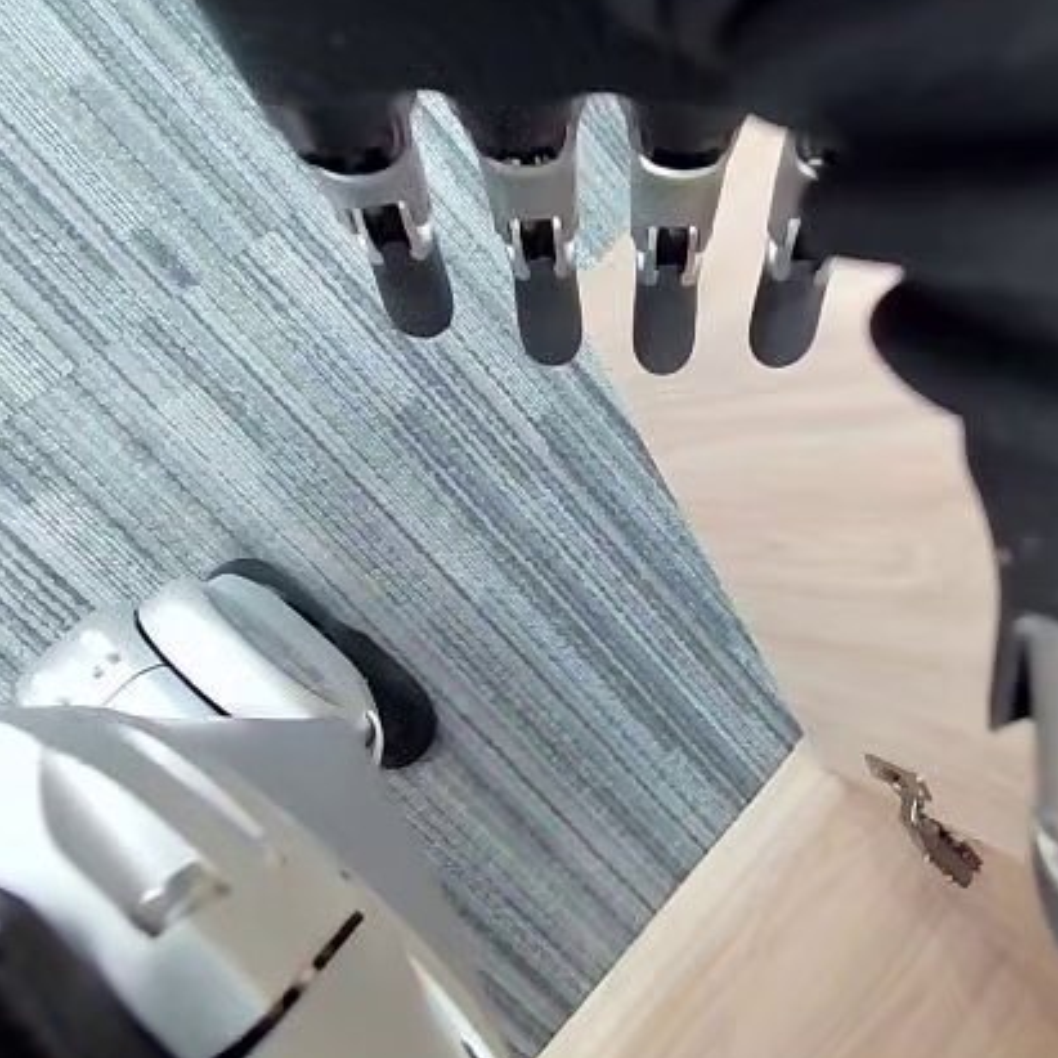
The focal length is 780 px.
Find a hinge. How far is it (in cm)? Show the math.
Pixel: (922, 817)
Edge pixels: (874, 754), (971, 880)
Size in the image = sqrt((971 - 874)^2 + (880 - 754)^2) = 159 px
Real size ≈ 11.1 cm
Distance = focal length * real size / size in the image = 780 * 11.1 / 159 = 54.5 cm
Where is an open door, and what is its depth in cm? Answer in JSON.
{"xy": [922, 631], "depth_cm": 41.5}
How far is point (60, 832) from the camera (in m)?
0.125
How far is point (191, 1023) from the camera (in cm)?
12.0
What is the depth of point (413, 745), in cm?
57.6
